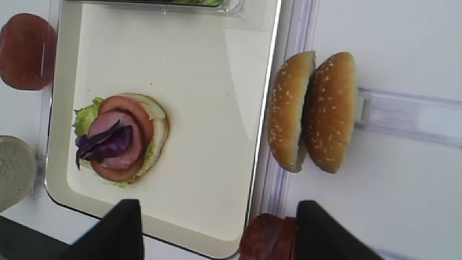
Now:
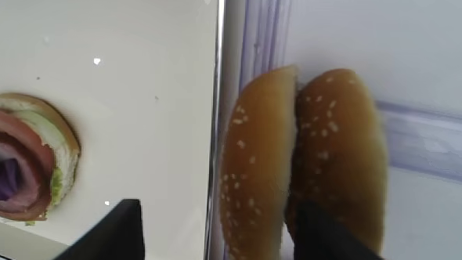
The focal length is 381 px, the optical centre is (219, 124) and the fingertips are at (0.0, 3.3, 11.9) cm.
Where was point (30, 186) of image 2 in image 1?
[136, 147]
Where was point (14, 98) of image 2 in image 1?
[134, 94]
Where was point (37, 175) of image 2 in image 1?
[142, 139]
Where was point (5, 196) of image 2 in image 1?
[119, 151]
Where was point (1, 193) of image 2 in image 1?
[118, 147]
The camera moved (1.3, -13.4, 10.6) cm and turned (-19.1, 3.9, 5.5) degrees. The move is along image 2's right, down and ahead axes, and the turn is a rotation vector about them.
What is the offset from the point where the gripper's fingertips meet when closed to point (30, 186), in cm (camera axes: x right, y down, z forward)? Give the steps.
In image 1: (136, 147)
Lens distortion: small
Without the rotation = (136, 147) rotated by (19.1, -3.9, -5.5) degrees = (101, 26)
Disparity in y = 26 - 186 = -160 px
Pixels from centre = 26 - 124 = -98 px
Depth = (focal length × move down - pixels from centre × move ahead) / disparity = (381 × (-13.4) - (-98) × 10.6) / (-160) = (-5105.4 - (-1038.8)) / (-160) = -4066.6 / (-160) = 25.4 cm
Right of the camera = (x - centre x) × depth / focal length = (30 - 219) × 25.4 / 381 = -12.6 cm
Down from the camera = (y - centre y) × depth / focal length = (186 - 124) × 25.4 / 381 = 4.1 cm
From the fingertips = (right, down, depth) - fingertips = (-12.6, 4.1, 25.4) - (0.0, 3.3, 11.9) = (-12.6, 0.8, 13.5) cm
Between the fingers? no
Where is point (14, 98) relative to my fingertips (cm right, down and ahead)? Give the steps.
In image 1: (134, 94)
Lens distortion: small
Without the rotation = (134, 94) rotated by (19.1, -3.9, -5.5) degrees = (88, -33)
Disparity in y = -33 - 98 = -131 px
Pixels from centre = -33 - 124 = -157 px
Depth = (focal length × move down - pixels from centre × move ahead) / disparity = (381 × (-13.4) - (-157) × 10.6) / (-131) = (-5105.4 - (-1664.2)) / (-131) = -3441.2 / (-131) = 26.3 cm
Right of the camera ≈ -14.0 cm
Down from the camera ≈ -1.8 cm
From the fingertips = (right, down, depth) - fingertips = (-14.0, -1.8, 26.3) - (0.0, 3.3, 11.9) = (-14.0, -5.1, 14.4) cm
Between the fingers? no
